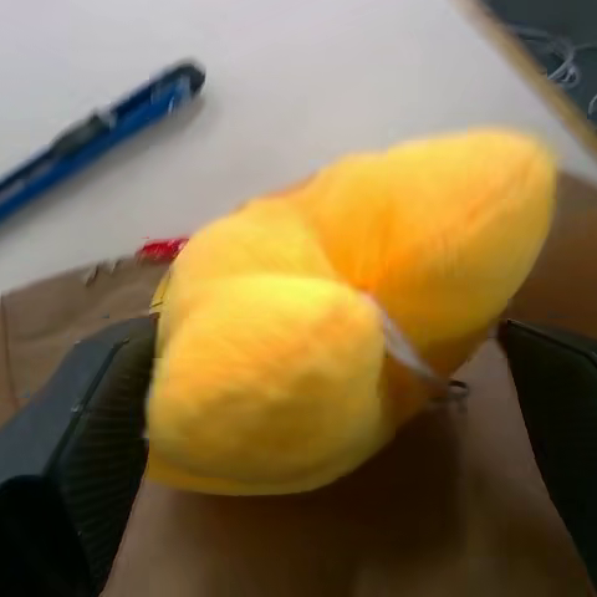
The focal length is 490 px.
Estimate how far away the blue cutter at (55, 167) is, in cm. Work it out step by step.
Physical span ≈ 1.2 cm
Edge pixels: (44, 150), (63, 179)
Span in pixels = √((63 - 44)² + (179 - 150)²) = 35 px
Distance from the camera = focal length × physical span / span in pixels = 490 × 1.2 / 35 = 16.8 cm
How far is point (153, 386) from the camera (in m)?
0.067
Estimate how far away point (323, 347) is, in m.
0.064
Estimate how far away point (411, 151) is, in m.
0.087
